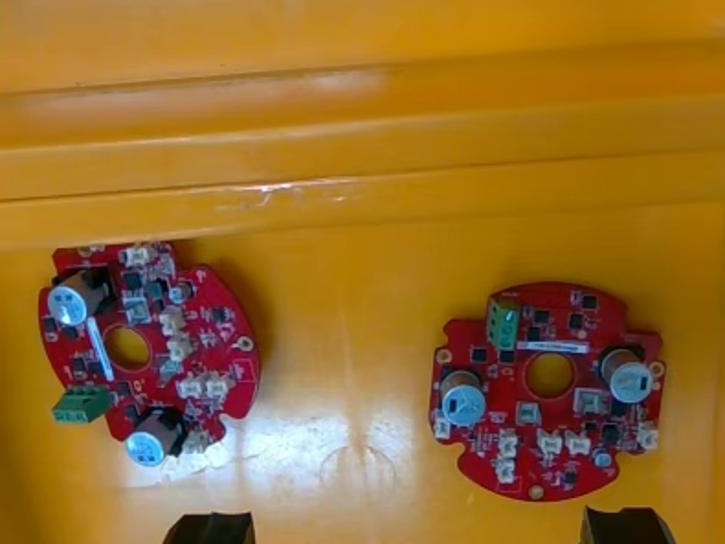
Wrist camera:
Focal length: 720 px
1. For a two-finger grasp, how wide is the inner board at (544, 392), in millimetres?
90 millimetres
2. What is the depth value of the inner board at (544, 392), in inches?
That's 11.3 inches.
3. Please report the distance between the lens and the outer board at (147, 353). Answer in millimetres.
Estimated at 282 millimetres.
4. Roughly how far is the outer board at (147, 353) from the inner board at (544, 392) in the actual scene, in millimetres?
Roughly 157 millimetres.
